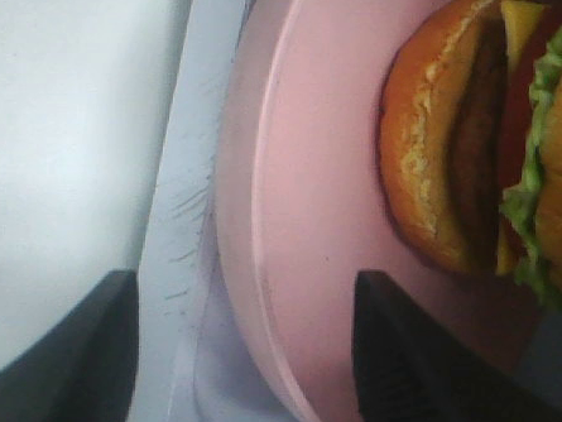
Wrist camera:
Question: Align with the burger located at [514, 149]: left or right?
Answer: right

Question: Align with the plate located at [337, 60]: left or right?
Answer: right

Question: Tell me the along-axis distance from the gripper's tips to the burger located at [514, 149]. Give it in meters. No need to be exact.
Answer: 0.09 meters

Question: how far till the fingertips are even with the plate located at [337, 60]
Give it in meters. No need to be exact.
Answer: 0.11 meters

